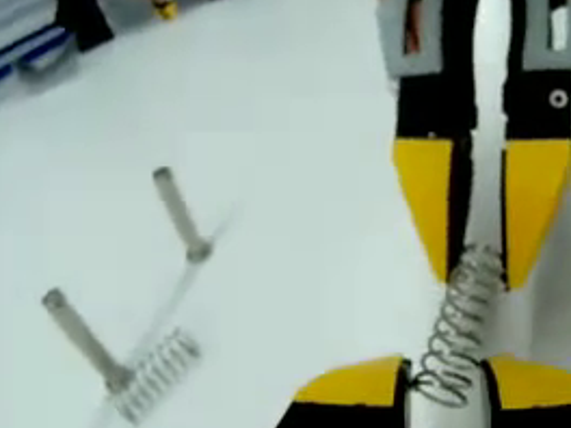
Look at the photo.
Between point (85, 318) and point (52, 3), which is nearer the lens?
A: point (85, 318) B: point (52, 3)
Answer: A
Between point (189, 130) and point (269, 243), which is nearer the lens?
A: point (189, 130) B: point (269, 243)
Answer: B
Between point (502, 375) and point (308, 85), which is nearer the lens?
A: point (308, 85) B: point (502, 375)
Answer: B
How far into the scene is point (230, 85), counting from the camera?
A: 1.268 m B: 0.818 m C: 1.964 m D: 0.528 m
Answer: D
